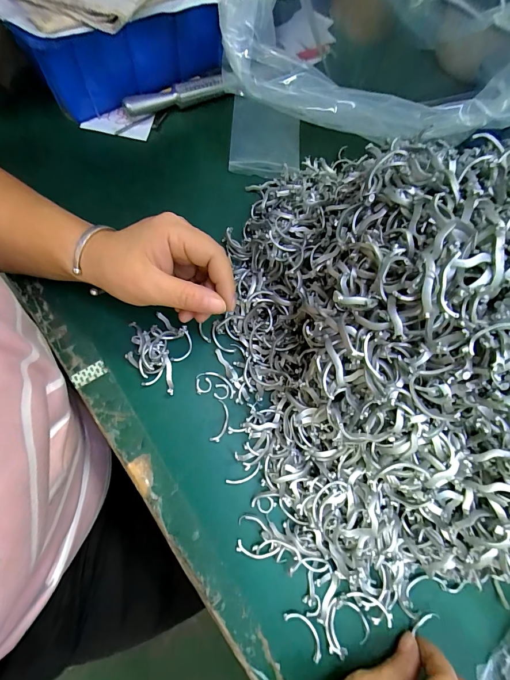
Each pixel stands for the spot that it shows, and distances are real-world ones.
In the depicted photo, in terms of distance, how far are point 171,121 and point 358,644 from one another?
1.735 ft

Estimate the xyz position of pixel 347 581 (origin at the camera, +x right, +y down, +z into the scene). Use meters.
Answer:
(0.070, 0.184, 0.244)

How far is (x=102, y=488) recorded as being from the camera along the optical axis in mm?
341

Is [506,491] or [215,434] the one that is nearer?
[506,491]

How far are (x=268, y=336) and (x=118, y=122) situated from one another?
0.32m

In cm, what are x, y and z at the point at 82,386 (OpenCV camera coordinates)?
(-14.7, 4.0, 27.3)

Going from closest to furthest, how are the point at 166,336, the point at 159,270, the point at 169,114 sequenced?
the point at 159,270 → the point at 166,336 → the point at 169,114

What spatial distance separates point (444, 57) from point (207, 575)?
698 millimetres

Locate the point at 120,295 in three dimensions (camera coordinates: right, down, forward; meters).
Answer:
(-0.099, -0.032, 0.236)

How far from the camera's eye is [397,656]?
22.2cm

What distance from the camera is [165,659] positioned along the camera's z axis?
80.4 cm

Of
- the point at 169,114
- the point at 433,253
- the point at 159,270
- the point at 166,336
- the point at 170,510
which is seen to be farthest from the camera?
the point at 169,114

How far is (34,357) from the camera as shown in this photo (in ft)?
0.71

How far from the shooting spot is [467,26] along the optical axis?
416 millimetres

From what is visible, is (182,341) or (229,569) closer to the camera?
(229,569)

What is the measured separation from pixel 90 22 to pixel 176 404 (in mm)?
345

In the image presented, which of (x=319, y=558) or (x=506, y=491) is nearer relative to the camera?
(x=506, y=491)

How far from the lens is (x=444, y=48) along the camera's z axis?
44.9 centimetres

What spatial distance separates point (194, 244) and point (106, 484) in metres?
0.28

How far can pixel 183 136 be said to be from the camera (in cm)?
38.8

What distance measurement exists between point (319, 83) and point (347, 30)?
0.979 feet

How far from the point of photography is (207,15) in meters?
0.35

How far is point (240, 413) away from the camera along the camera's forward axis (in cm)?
27.5
